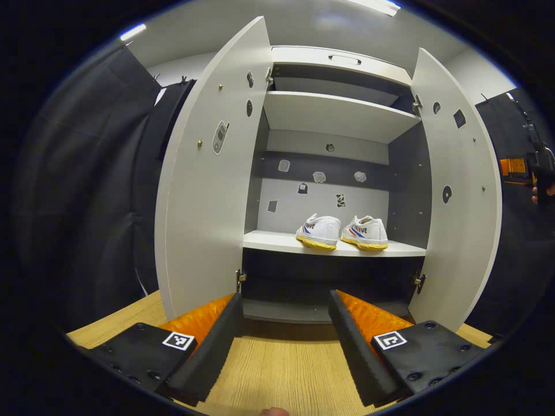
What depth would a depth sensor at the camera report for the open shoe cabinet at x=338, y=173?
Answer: Approximately 688 millimetres
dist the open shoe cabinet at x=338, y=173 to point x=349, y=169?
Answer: Approximately 53 millimetres
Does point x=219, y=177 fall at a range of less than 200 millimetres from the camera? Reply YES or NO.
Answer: NO
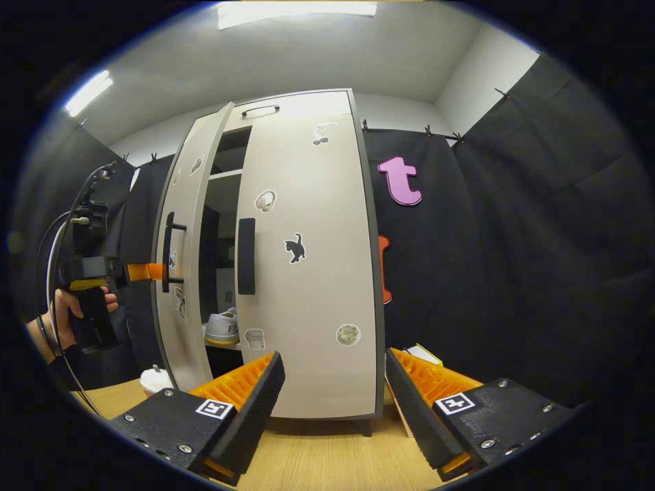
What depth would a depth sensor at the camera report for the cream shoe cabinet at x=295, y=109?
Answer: Approximately 523 millimetres
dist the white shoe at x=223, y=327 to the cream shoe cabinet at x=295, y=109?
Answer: Approximately 680 millimetres
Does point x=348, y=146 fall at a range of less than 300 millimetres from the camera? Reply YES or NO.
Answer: NO
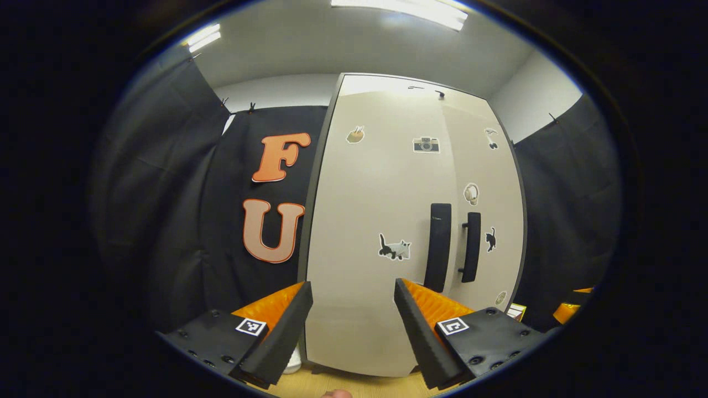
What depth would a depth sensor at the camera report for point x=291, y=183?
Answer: Approximately 708 millimetres
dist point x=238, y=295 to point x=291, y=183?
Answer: Approximately 737 millimetres
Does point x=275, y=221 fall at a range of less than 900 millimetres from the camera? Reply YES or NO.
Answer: YES
